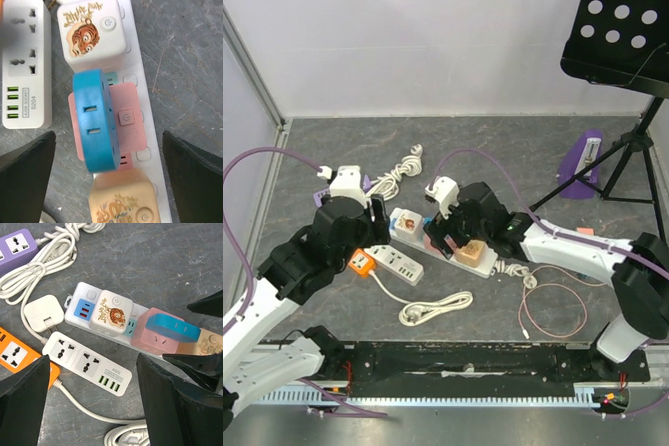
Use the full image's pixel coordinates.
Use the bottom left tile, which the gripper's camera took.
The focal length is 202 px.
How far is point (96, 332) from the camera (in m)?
0.372
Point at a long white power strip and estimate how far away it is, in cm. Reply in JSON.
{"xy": [73, 309], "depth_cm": 35.8}
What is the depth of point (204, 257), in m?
0.448
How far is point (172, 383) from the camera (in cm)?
9.2
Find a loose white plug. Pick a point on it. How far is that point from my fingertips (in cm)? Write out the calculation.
Where the fingertips would meet: at (93, 360), depth ≈ 14.9 cm
Loose white plug: at (43, 313), depth ≈ 36.6 cm
Ahead = object depth − fingertip depth = 36.6 − 14.9 = 21.7 cm
Right of the fingertips ≈ -9.5 cm
Down from the fingertips ≈ -5.8 cm
Straight-line distance = √(ahead² + right² + down²) = √(21.7² + (-9.5)² + (-5.8)²) = 24.4 cm
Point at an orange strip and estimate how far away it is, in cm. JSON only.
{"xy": [5, 346], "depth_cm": 33.3}
